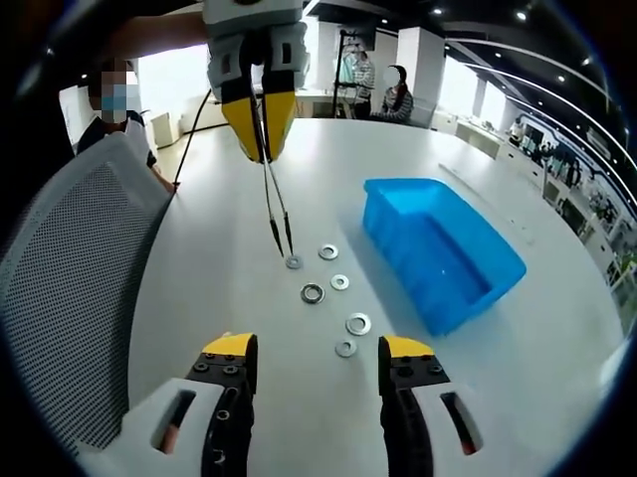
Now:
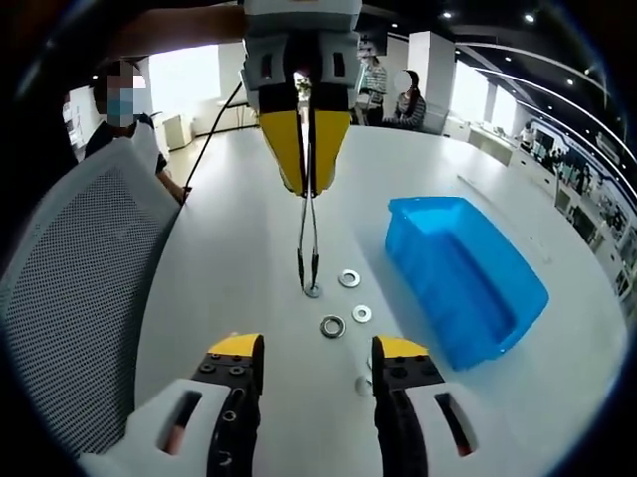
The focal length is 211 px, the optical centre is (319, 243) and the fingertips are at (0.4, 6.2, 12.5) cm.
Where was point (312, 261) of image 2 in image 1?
[285, 226]
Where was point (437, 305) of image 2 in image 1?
[413, 275]
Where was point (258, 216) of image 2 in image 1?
[242, 205]
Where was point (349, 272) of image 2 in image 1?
[328, 246]
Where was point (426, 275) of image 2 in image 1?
[402, 250]
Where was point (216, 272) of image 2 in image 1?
[204, 255]
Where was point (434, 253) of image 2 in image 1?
[410, 231]
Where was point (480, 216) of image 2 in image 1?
[456, 197]
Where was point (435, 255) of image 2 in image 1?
[411, 233]
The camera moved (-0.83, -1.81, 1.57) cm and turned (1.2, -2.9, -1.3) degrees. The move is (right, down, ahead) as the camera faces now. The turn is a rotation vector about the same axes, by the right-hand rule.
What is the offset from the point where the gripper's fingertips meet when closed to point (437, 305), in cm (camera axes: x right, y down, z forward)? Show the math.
In image 1: (413, 275)
Lens distortion: too large to triangulate
Depth by eye ≈ 14.3 cm
Right of the camera ≈ 9.3 cm
Down from the camera ≈ 5.0 cm
From the fingertips = (right, down, depth) - fingertips = (9.3, 5.0, 14.3) - (0.4, 6.2, 12.5) = (8.9, -1.2, 1.8) cm
Between the fingers? no
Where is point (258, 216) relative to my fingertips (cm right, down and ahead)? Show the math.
In image 1: (242, 205)
Lens distortion: too large to triangulate
Depth by eye ≈ 25.6 cm
Right of the camera ≈ -7.8 cm
Down from the camera ≈ -3.4 cm
From the fingertips = (right, down, depth) - fingertips = (-7.8, -3.4, 25.6) - (0.4, 6.2, 12.5) = (-8.2, -9.6, 13.1) cm
Between the fingers? no
